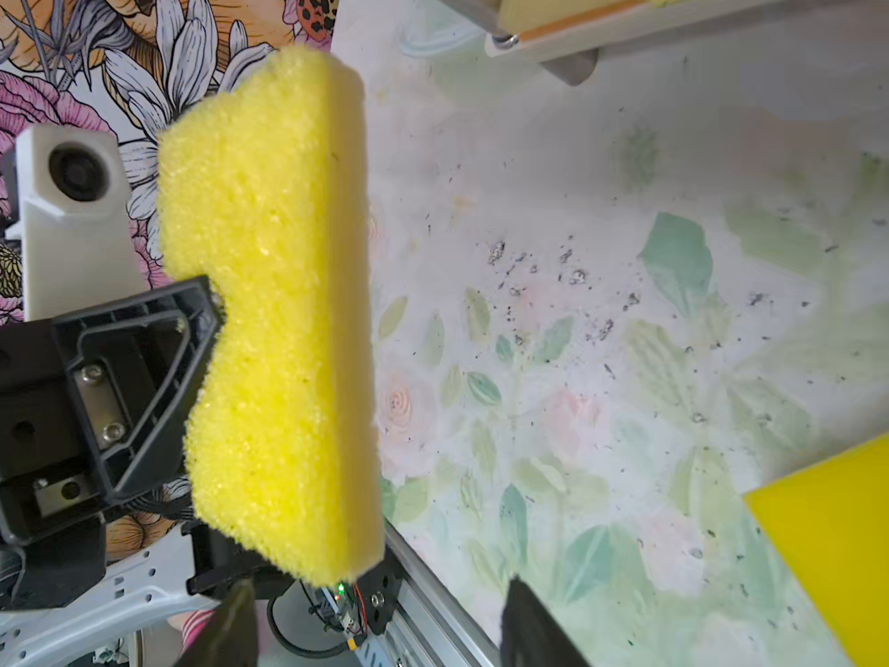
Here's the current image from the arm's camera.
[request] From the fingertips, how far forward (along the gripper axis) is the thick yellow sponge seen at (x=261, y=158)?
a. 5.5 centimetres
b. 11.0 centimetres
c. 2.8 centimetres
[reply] a
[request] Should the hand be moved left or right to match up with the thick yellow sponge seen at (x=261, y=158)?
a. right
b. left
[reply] b
